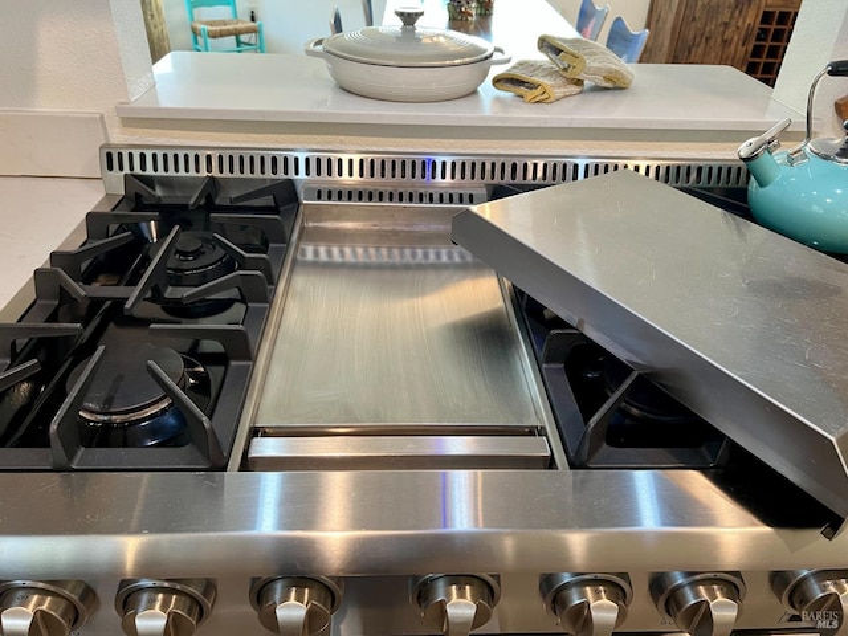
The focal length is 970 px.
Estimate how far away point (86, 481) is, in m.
1.01
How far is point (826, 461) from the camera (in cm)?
95.0
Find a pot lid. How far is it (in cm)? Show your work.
Location: (408, 44)
Edges: (323, 41), (493, 47)
Apparent size = √((493 − 323)² + (47 − 41)²) = 170 px
True size ≈ 26.2 cm
Depth = focal length × true size / apparent size = 970 × 26.2 / 170 = 149.5 cm
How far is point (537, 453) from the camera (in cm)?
108.3
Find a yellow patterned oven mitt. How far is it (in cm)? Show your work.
Location: (586, 61)
Edges: (538, 41), (632, 81)
Apparent size = √((632 − 538)² + (81 − 41)²) = 102 px
True size ≈ 16.6 cm
Depth = focal length × true size / apparent size = 970 × 16.6 / 102 = 157.9 cm
